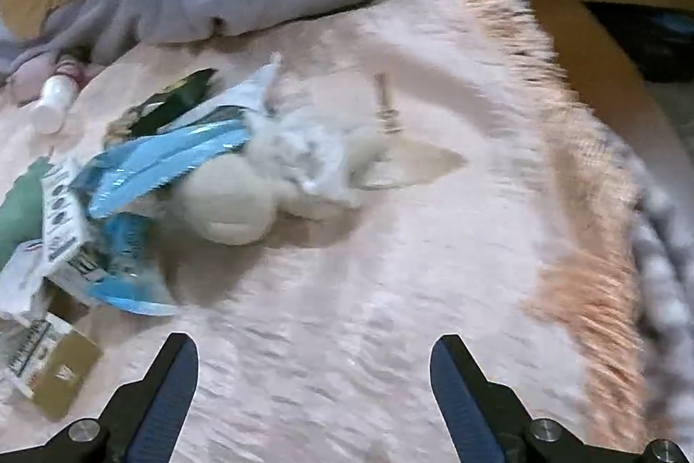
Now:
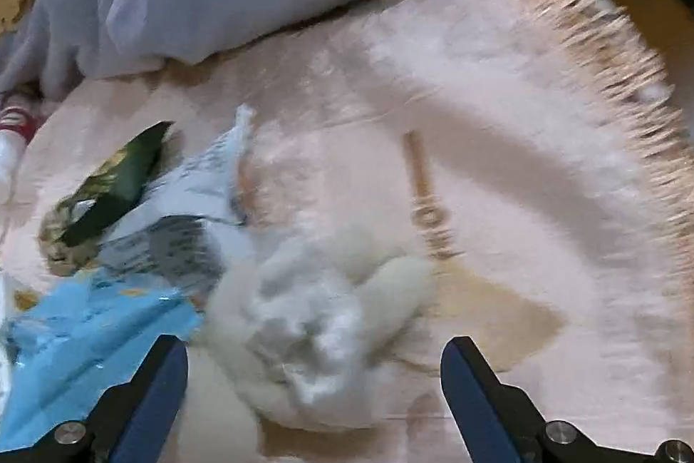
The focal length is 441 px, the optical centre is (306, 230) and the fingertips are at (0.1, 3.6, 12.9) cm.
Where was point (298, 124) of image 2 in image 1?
[309, 72]
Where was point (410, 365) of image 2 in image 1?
[368, 188]
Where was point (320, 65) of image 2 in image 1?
[326, 37]
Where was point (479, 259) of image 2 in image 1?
[415, 131]
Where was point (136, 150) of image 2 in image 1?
[192, 81]
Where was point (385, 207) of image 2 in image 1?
[360, 110]
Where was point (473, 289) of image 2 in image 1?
[410, 144]
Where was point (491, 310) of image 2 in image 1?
[420, 154]
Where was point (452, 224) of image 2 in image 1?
[401, 117]
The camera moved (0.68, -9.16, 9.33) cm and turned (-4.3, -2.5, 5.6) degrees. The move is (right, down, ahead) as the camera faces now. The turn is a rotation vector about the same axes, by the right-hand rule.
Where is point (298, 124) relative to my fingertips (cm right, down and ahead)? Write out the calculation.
Same point in image 1: (309, 72)
Lens distortion: too large to triangulate
Estimated depth ≈ 22.4 cm
Right of the camera = (x - centre x) * depth / focal length = (298 - 306) * 22.4 / 441 = -0.4 cm
Down from the camera = (y - centre y) * depth / focal length = (124 - 230) * 22.4 / 441 = -5.4 cm
Offset = (right, down, depth) - fingertips = (-0.4, -5.4, 22.4) - (0.1, 3.6, 12.9) = (-0.5, -9.0, 9.5) cm
Between the fingers? no
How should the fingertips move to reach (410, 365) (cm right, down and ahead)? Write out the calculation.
Same point in image 1: (368, 188)
Lens distortion: small
Corrected for the turn = (368, 188) rotated by (4.3, 2.5, -5.6) degrees = (382, 147)
Disparity in y = 147 - 365 = -218 px
Pixels from centre = 147 - 230 = -83 px
Depth = (focal length * move down - pixels from centre * move ahead) / disparity = (441 * (-9.16) - (-83) * 9.33) / (-218) = (-4039.56 - (-774.39)) / (-218) = -3265.17 / (-218) = 15.0 cm
Right of the camera ≈ 3.7 cm
Down from the camera ≈ 4.9 cm
Offset = (right, down, depth) - fingertips = (3.7, 4.9, 15.0) - (0.1, 3.6, 12.9) = (3.6, 1.3, 2.1) cm
Between the fingers? no
